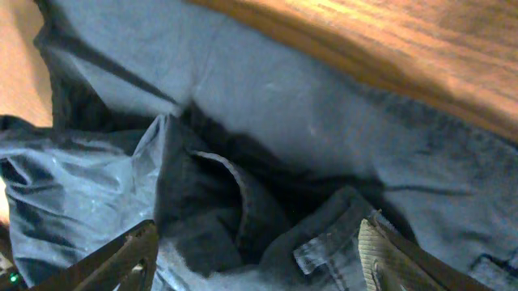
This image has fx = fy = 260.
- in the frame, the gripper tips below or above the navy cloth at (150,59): Below.
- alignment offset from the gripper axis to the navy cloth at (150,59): Left by 10 cm; up by 4 cm.
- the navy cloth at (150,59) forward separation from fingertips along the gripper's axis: 18 cm.
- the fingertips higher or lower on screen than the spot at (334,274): Higher.
